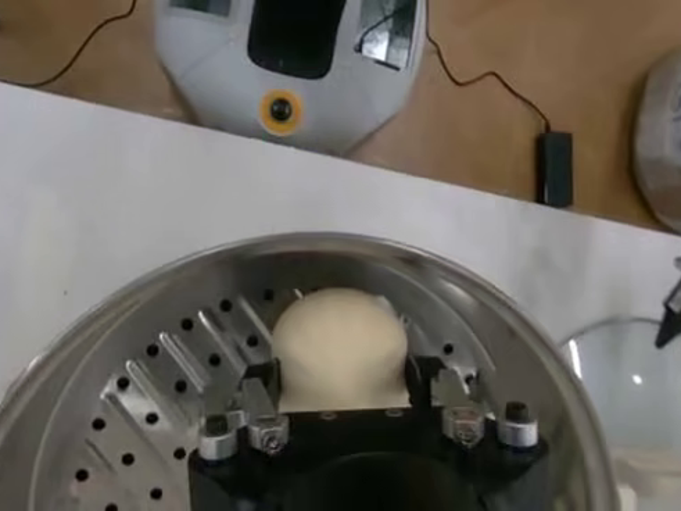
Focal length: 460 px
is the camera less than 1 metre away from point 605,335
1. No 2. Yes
2
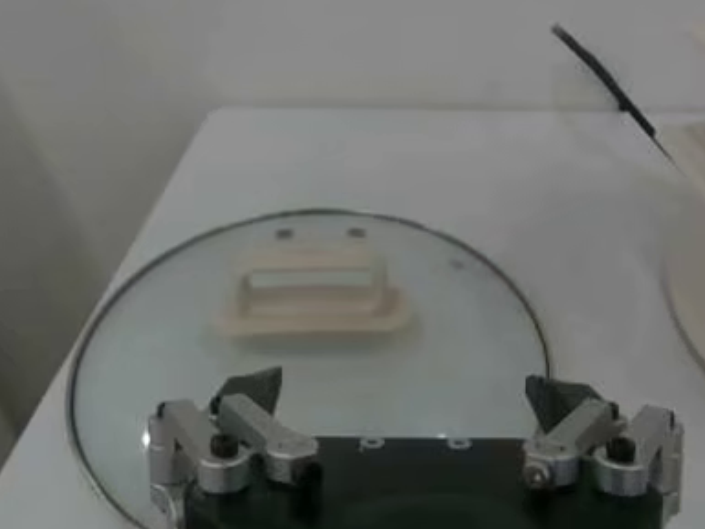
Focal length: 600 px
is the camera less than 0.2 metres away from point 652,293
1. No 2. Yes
1
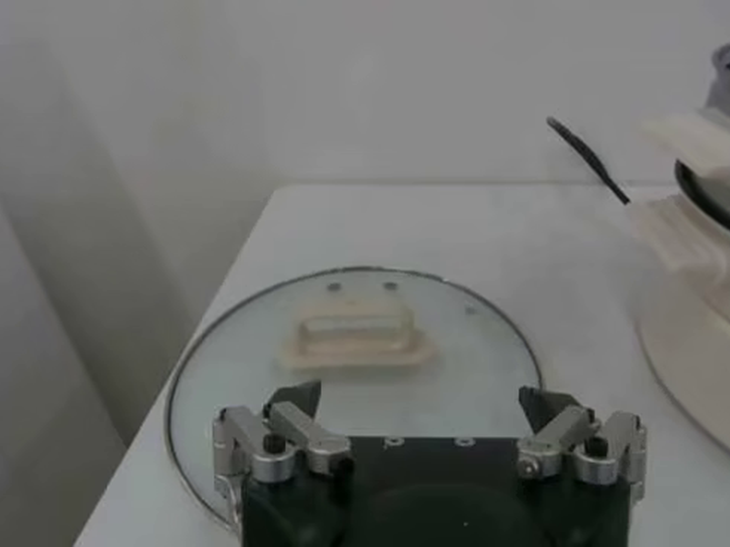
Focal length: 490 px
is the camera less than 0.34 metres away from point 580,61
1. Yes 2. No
2
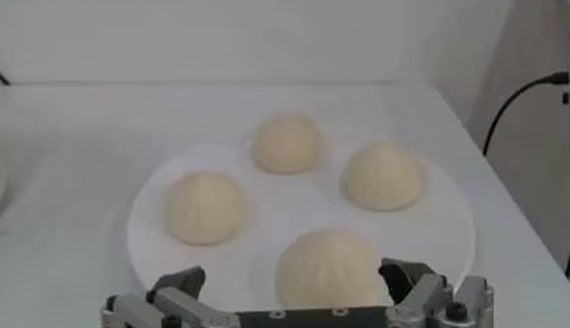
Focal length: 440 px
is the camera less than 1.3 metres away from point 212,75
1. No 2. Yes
2
